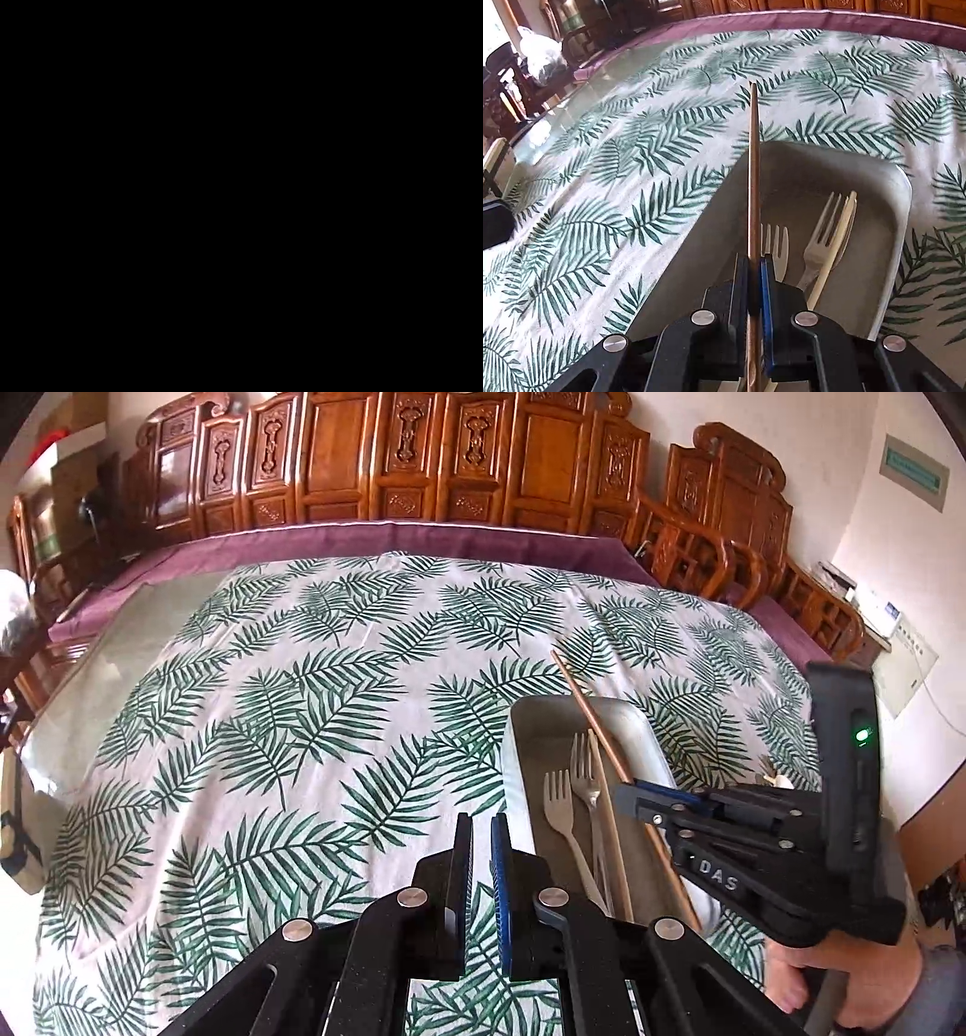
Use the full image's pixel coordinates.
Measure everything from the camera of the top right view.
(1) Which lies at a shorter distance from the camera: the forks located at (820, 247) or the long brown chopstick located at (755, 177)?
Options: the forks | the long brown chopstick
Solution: the long brown chopstick
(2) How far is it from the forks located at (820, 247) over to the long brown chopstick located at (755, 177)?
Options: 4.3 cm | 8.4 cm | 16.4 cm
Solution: 8.4 cm
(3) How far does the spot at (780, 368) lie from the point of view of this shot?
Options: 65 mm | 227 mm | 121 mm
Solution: 65 mm
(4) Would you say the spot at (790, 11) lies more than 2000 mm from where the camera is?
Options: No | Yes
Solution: No
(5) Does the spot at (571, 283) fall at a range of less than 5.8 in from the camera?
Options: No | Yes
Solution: No
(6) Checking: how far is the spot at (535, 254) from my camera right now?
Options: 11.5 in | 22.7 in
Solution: 11.5 in
